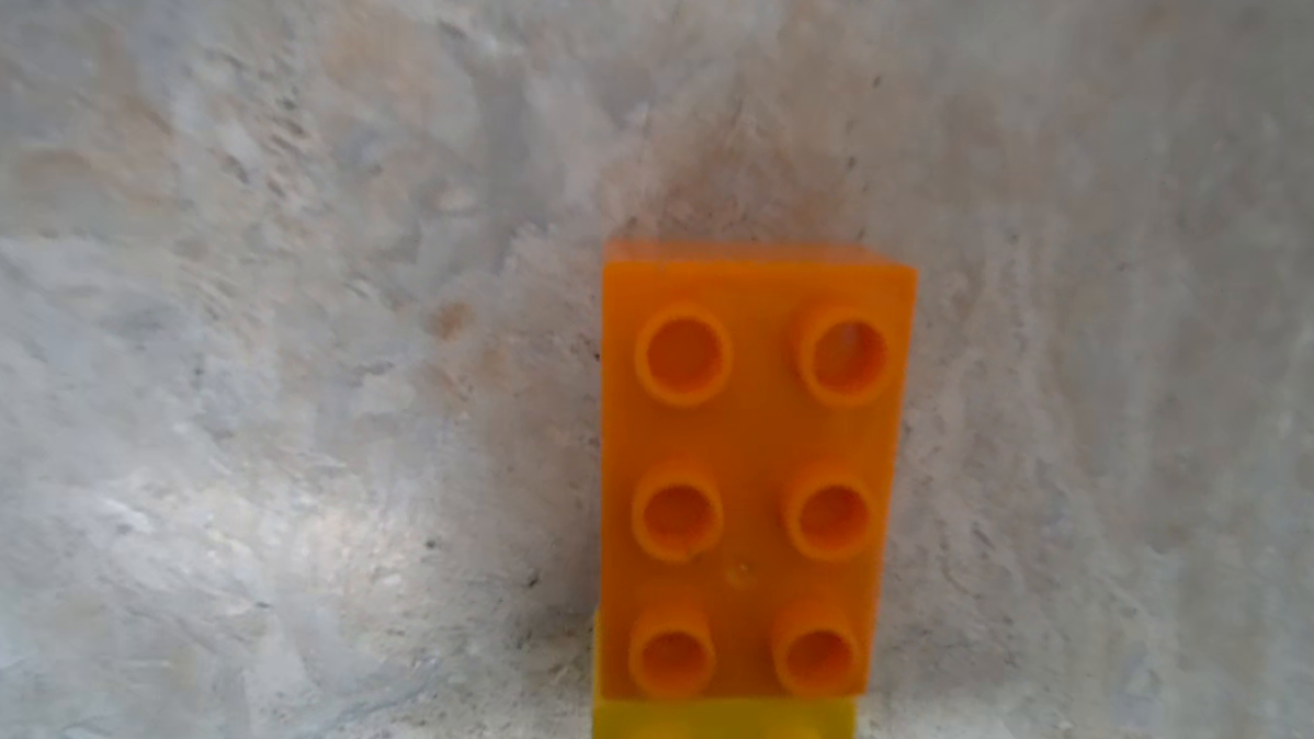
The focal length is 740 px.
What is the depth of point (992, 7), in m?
0.088
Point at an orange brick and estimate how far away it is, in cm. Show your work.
Location: (749, 338)
Endpoints: (602, 470), (891, 476)
Size in pixels = √((891 − 602)² + (476 − 470)²) = 289 px
Physical size ≈ 3.1 cm
Distance from the camera = focal length × physical size ÷ size in pixels = 740 × 3.1 ÷ 289 = 7.9 cm
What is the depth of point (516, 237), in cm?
9.2
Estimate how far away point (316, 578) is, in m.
0.102
